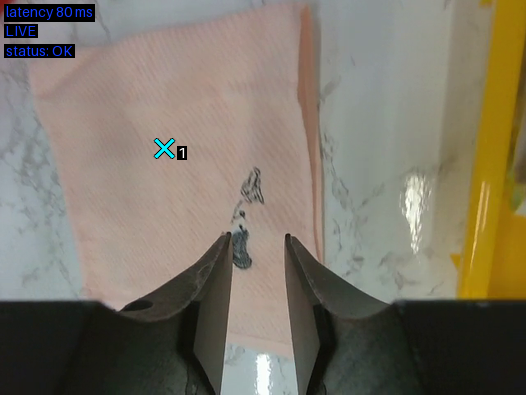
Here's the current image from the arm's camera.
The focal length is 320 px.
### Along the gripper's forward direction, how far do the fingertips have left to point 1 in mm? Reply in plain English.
In the gripper's forward direction, the gap from the tips to point 1 measures 133 mm.

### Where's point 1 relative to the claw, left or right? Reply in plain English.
Measured against the claw, point 1 lies left.

